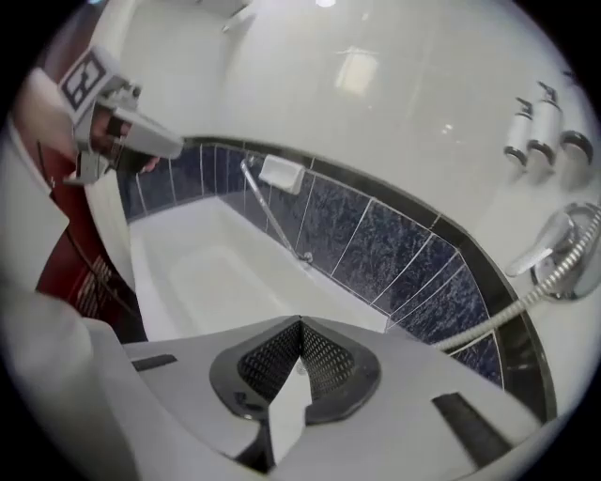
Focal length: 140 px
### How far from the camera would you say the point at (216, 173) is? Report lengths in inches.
Looks like 38.3in.

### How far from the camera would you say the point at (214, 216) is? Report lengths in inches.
Looks like 36.3in.

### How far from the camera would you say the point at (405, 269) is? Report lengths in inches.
Looks like 17.6in.

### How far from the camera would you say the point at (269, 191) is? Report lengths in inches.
Looks like 27.6in.

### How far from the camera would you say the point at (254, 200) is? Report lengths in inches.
Looks like 31.7in.

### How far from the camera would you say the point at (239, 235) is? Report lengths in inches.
Looks like 32.9in.

